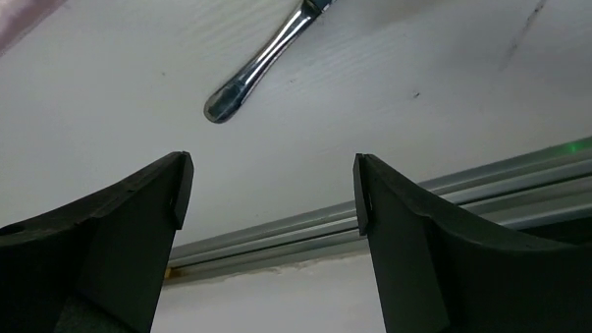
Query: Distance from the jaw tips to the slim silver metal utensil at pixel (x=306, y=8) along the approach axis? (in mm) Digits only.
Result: 73
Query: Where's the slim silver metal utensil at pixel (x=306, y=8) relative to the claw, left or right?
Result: right
